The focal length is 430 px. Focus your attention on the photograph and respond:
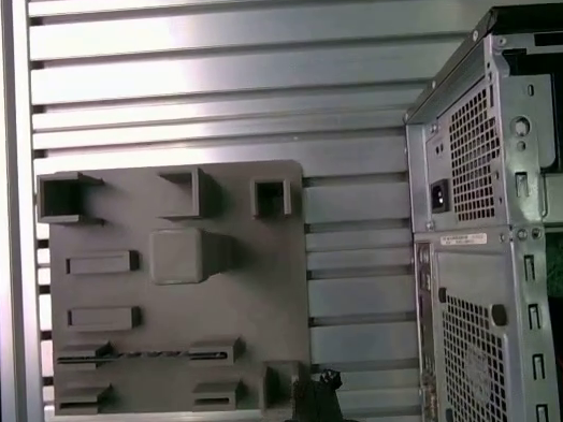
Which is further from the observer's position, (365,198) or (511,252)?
(365,198)

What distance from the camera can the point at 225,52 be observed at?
38.0 centimetres

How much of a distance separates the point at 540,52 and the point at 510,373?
0.151 m

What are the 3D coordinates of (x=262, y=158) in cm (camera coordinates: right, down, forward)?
(-1.6, -4.5, 36.8)

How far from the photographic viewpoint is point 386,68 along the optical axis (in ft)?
1.218

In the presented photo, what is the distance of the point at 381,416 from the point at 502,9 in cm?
30.5

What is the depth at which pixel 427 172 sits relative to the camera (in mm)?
348

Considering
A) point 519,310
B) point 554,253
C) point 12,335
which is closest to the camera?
point 519,310

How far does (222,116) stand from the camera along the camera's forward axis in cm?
37.3

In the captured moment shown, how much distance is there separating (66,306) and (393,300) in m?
0.279

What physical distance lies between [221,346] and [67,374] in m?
0.142

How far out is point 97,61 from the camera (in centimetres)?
38.2

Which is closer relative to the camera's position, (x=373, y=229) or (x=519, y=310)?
(x=519, y=310)

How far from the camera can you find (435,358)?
0.971 feet

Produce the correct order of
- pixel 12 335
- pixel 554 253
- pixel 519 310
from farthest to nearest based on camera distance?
pixel 12 335 → pixel 554 253 → pixel 519 310

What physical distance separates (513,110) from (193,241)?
16.5 centimetres

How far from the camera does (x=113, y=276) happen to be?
36.0cm

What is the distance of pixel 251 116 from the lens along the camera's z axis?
373mm

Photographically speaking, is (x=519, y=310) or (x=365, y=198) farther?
(x=365, y=198)

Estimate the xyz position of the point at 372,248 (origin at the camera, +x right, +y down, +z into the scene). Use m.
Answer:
(0.078, 0.032, 0.362)

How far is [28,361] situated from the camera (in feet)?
1.191

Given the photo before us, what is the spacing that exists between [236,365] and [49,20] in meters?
0.346

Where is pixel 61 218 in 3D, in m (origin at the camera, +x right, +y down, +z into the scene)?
(-0.168, 0.006, 0.327)
